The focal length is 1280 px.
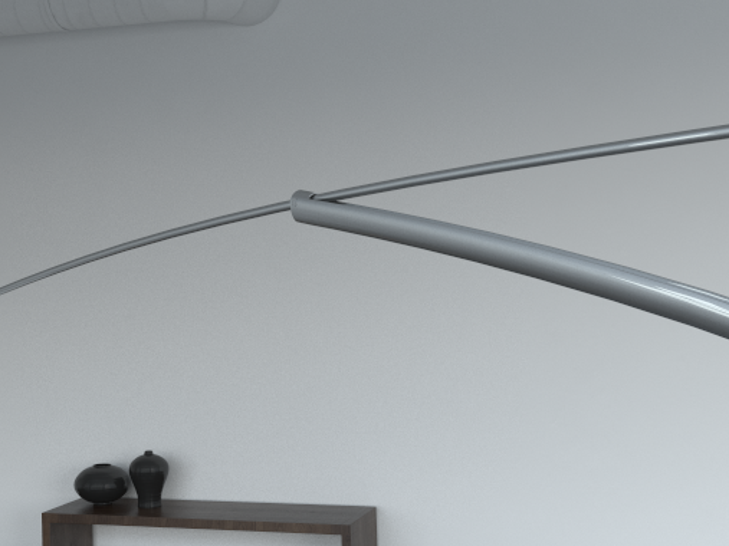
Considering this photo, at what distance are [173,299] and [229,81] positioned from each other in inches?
39.6

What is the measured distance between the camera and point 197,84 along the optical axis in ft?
18.5

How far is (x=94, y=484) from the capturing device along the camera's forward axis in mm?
5463

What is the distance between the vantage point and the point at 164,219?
5691 millimetres

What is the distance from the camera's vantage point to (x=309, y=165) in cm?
550

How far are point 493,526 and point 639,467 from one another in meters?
0.64

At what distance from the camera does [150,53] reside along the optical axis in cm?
570

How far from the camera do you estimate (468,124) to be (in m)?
5.30

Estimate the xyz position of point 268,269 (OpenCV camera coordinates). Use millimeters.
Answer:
(-421, -17, 5558)

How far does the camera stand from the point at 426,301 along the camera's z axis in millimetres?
5364

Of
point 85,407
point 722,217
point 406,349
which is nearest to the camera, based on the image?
point 722,217

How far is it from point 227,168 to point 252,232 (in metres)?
0.30

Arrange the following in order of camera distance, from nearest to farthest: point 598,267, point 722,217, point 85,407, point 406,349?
point 598,267 → point 722,217 → point 406,349 → point 85,407

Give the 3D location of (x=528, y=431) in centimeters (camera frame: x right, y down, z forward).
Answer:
(66, 64, 526)

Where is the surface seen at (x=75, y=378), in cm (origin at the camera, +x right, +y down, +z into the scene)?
(-132, 48, 582)

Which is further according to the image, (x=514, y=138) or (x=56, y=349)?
(x=56, y=349)

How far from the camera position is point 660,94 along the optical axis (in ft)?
16.7

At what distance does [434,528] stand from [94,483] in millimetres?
1457

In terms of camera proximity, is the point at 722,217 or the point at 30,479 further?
the point at 30,479

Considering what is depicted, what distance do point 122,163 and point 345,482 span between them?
1738 millimetres

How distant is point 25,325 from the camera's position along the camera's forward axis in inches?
232

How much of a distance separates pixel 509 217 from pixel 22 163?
2299 mm

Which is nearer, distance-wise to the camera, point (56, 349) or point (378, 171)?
point (378, 171)
